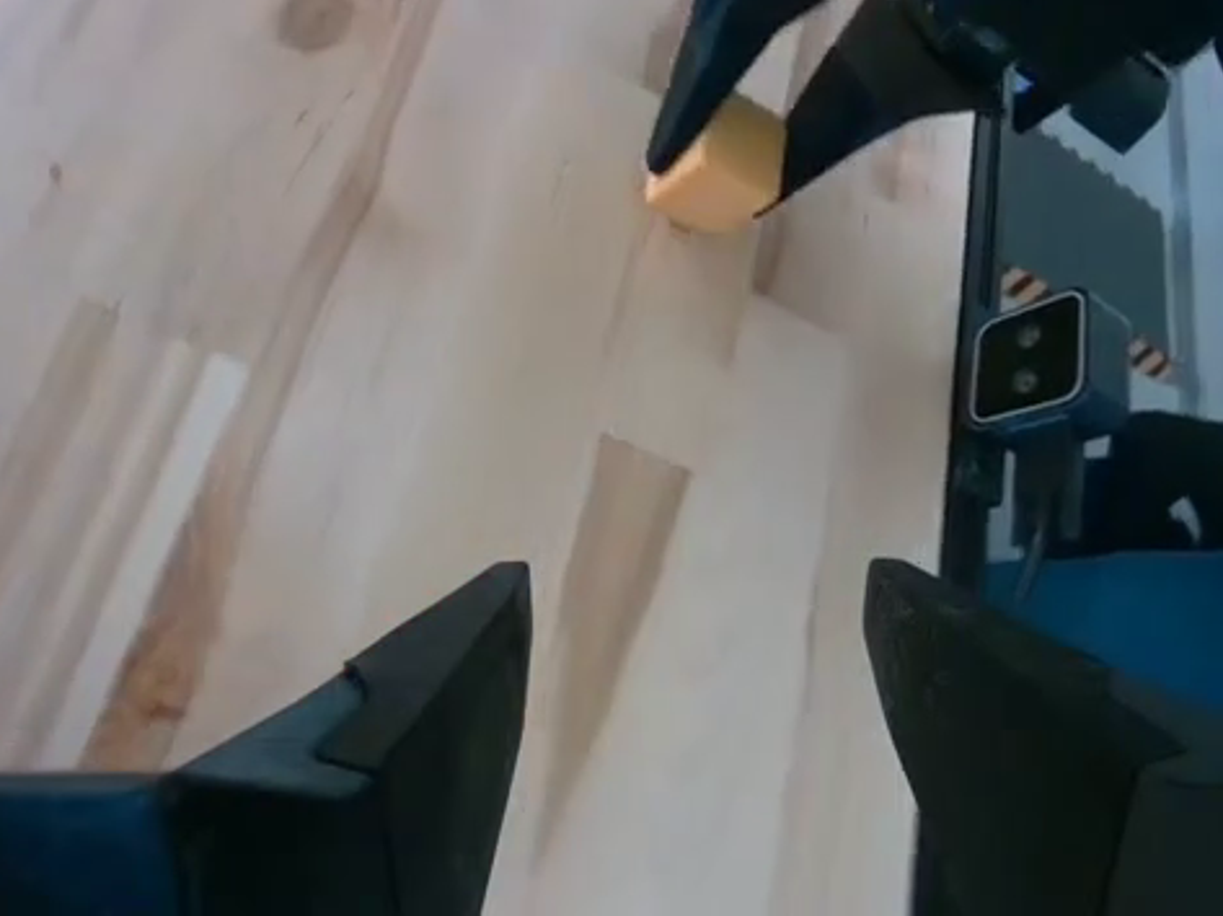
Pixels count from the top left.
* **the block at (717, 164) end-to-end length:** 0.046 m
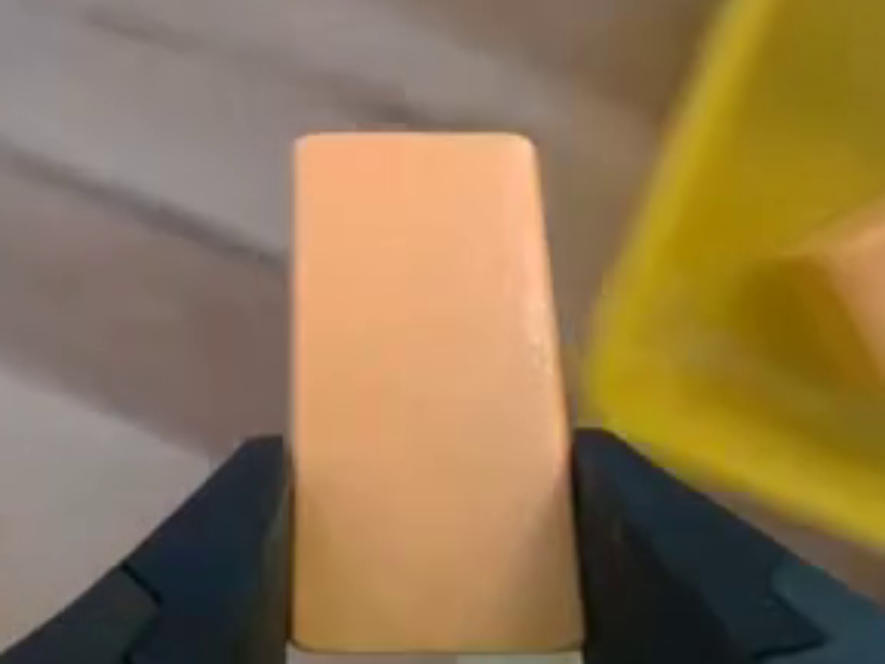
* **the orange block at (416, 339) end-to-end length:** 0.052 m
